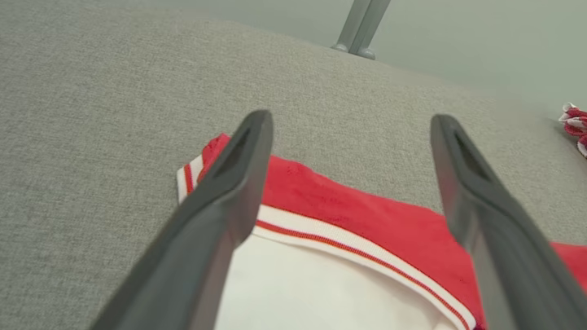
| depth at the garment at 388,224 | 23.6 cm |
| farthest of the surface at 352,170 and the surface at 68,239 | the surface at 352,170 |
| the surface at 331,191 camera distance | 24.1 cm |
